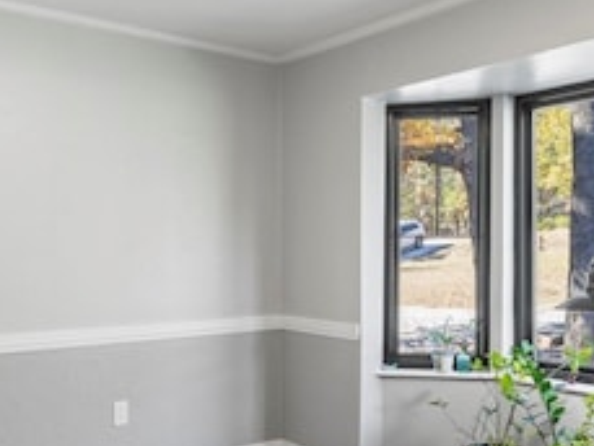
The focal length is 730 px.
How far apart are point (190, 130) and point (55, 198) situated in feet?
2.94

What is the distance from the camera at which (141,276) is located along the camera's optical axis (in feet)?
13.0

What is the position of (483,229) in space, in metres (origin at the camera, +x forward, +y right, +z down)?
(4.08, 1.04, 0.05)

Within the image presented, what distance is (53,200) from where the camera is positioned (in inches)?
144

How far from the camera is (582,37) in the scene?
3035mm

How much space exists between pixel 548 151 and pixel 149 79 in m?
2.21

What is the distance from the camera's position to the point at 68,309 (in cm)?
370

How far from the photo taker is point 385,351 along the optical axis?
13.7 ft

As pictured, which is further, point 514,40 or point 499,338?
point 499,338

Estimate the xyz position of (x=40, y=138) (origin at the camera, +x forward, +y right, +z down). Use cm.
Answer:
(363, -128, -41)

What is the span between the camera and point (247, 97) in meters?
4.46

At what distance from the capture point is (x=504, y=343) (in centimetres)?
395

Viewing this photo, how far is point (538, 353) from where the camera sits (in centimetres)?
391

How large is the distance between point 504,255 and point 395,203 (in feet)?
2.24

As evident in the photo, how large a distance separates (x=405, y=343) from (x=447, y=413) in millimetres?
469

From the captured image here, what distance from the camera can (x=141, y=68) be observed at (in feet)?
13.2

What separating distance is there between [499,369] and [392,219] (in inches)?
42.7

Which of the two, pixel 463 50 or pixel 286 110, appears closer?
pixel 463 50

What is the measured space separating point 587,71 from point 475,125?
2.43ft

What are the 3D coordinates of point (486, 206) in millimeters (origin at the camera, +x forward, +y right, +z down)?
(4084, 1055, -83)
